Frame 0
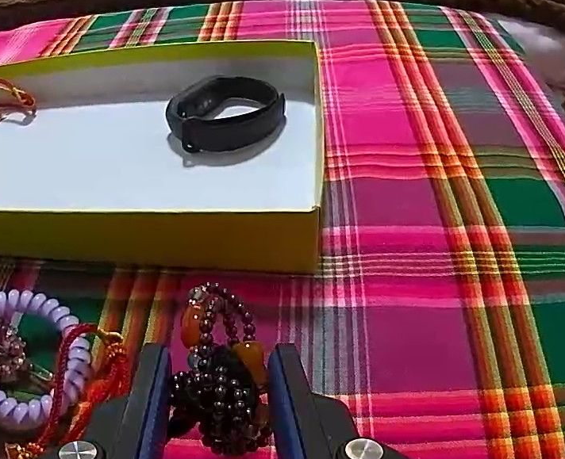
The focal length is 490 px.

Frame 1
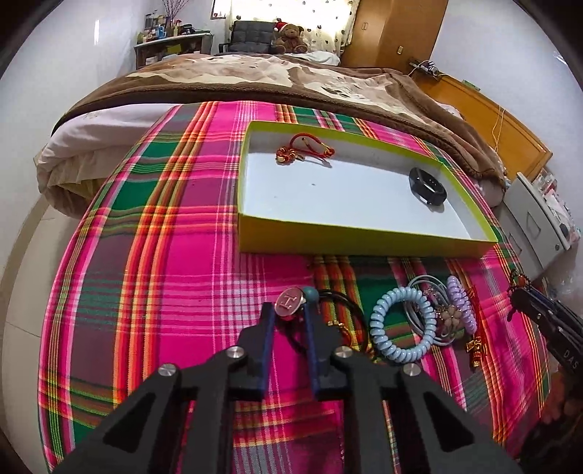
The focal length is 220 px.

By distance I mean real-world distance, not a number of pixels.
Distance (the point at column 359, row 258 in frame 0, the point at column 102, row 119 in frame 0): 17.9 centimeters
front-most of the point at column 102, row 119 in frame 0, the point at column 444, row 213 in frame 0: the point at column 444, row 213 in frame 0
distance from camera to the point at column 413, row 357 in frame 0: 16.6 centimeters
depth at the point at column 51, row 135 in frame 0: 27.0 centimeters
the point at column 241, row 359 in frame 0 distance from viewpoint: 11.6 centimeters
